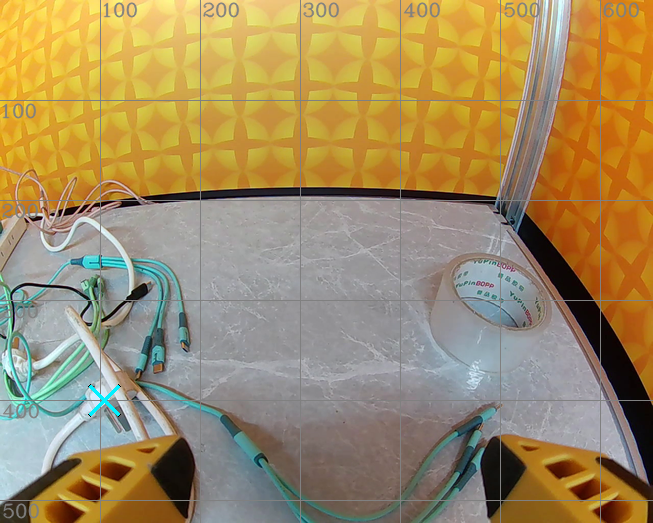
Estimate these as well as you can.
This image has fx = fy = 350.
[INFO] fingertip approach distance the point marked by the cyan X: 0.052 m.
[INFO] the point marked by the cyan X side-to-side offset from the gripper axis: 0.136 m to the left.
